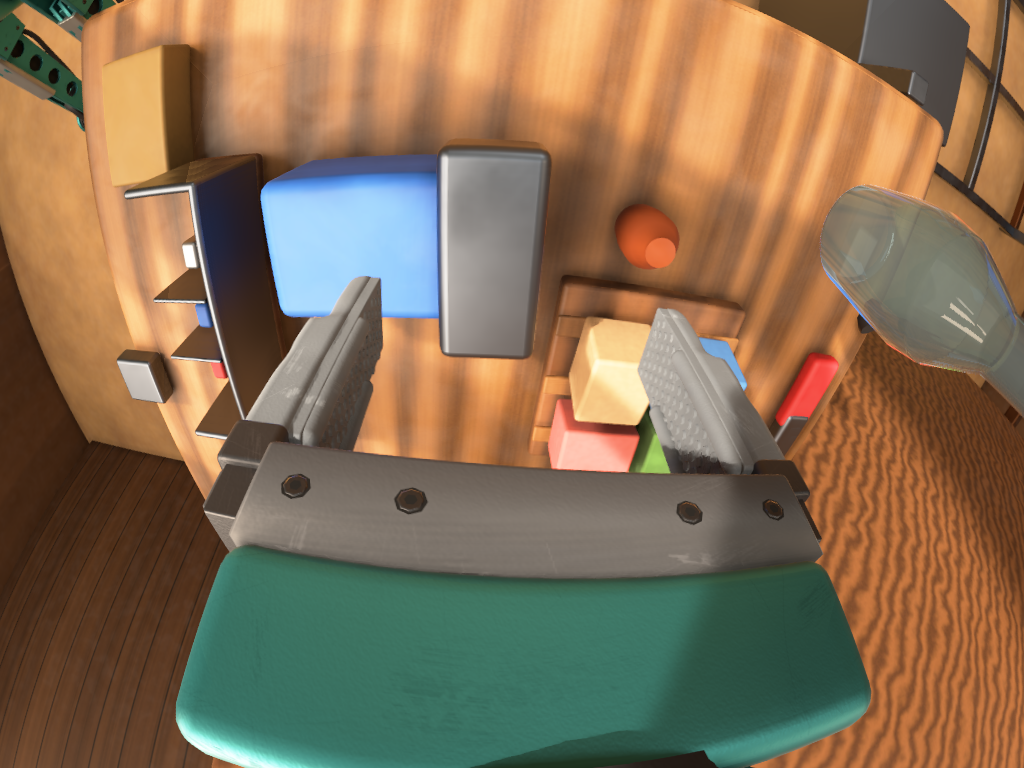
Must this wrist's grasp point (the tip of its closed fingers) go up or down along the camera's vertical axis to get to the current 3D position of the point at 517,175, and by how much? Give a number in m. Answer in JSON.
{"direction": "up", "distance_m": 0.067}

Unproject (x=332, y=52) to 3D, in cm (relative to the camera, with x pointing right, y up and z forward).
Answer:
(-10.5, 19.3, 19.3)

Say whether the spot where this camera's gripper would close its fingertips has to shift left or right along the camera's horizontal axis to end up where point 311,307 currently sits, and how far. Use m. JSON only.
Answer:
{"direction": "left", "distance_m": 0.111}

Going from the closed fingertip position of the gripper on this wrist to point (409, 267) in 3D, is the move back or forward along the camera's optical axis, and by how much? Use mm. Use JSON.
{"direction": "forward", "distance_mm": 59}

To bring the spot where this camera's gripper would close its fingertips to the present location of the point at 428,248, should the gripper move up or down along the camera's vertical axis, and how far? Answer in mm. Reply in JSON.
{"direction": "up", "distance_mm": 45}

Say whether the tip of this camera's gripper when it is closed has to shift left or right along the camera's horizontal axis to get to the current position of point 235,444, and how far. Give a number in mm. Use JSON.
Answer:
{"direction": "left", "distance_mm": 55}

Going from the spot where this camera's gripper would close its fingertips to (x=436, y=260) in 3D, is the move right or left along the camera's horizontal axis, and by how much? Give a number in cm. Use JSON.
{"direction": "left", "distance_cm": 3.9}

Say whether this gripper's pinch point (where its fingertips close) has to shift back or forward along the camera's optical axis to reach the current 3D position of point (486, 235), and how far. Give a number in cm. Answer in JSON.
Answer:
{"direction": "forward", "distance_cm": 3.7}

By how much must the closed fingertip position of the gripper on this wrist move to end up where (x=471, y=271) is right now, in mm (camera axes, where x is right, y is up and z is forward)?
(-21, 32, 48)

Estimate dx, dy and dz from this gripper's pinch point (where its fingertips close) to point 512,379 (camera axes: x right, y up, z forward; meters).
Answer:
(-0.002, -0.017, 0.191)

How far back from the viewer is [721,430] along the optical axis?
0.099m

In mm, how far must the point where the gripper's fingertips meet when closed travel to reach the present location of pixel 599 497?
95

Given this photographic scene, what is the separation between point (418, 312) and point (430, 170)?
0.243 ft

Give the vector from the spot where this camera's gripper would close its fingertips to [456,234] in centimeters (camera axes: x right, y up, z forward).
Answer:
(-2.7, 4.6, 3.6)

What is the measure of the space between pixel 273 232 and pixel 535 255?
0.134 metres

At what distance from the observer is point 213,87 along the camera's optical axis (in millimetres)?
193

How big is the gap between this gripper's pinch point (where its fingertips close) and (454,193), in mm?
71

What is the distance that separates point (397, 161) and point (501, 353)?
118 mm

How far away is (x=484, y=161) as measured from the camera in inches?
6.63

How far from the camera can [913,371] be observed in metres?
0.893
